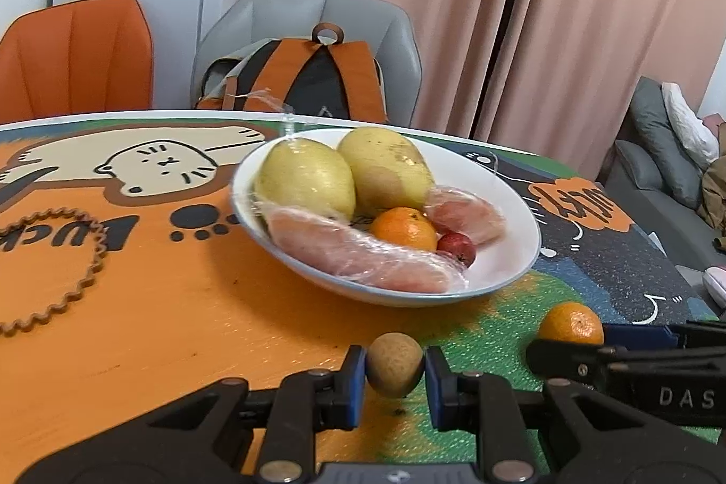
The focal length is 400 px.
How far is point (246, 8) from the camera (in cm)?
66.6
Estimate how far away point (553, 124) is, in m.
1.668
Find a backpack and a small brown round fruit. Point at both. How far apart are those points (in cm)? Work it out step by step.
Backpack: at (334, 81), depth ≈ 65.8 cm
Small brown round fruit: at (393, 357), depth ≈ 13.7 cm
Difference across the image ≈ 37.6 cm
Depth difference = 65.8 - 13.7 = 52.1 cm
Straight-line distance = sqrt(difference across the image^2 + depth difference^2) = sqrt(37.6^2 + 52.1^2) = 64.3 cm
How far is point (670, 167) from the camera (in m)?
1.596
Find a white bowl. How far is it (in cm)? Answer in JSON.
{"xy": [502, 260], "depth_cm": 24.5}
